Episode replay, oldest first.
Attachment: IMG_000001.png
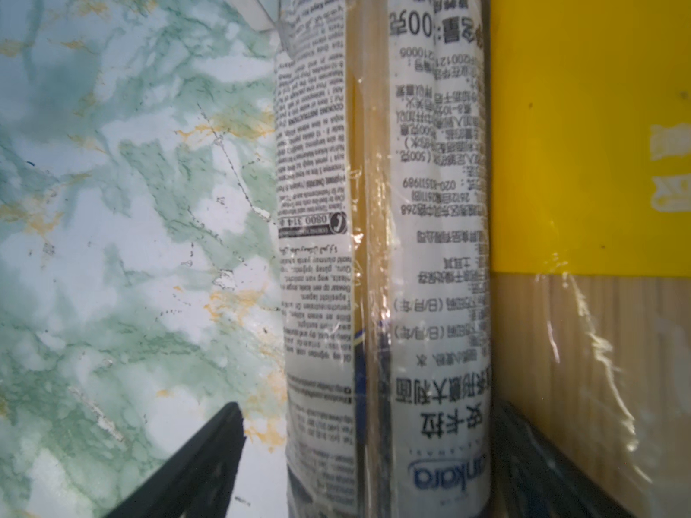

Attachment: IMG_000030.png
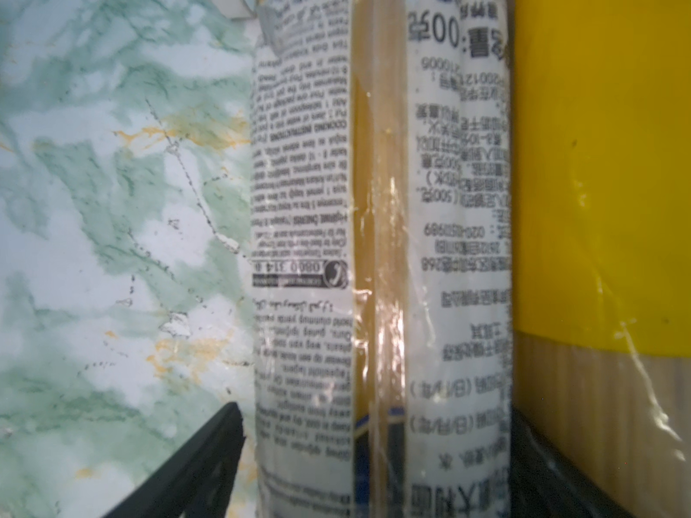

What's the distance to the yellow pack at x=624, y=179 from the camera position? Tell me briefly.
6.5 cm or so.
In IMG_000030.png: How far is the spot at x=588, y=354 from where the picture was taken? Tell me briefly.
About 6.7 cm.
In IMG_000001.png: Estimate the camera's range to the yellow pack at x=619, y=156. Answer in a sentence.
It's roughly 7.4 cm from the lens.
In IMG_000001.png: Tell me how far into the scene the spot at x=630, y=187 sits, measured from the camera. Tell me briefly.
7.2 cm.
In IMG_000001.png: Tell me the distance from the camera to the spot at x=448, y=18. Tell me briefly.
Somewhere near 9.2 cm.
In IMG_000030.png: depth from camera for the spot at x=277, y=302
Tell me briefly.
Close to 8.2 cm.
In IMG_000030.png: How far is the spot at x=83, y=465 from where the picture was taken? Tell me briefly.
Looks like 12.3 cm.
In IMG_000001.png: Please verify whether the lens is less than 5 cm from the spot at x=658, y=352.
no
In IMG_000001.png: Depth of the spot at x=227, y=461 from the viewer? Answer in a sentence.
The camera is 8.7 cm from the spot at x=227, y=461.
